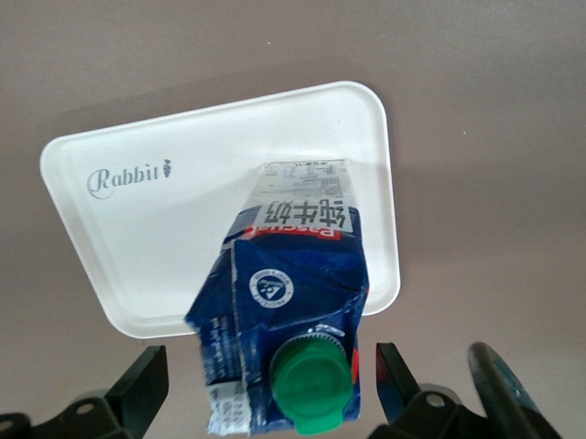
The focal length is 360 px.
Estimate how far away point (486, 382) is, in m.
0.10
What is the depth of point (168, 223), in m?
0.33
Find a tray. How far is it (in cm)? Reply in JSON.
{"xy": [184, 238], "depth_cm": 33.8}
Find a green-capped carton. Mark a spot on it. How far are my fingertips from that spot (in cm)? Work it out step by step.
Where the fingertips would meet: at (271, 349), depth ≈ 16.4 cm
Green-capped carton: at (294, 310), depth ≈ 13.3 cm
Forward = object depth − fingertip depth = 13.3 − 16.4 = -3.1 cm
Right of the fingertips ≈ 1.0 cm
Down from the fingertips ≈ -2.6 cm
Distance = √(forward² + right² + down²) = √((-3.1)² + 1.0² + (-2.6)²) = 4.2 cm
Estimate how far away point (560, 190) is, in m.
0.30
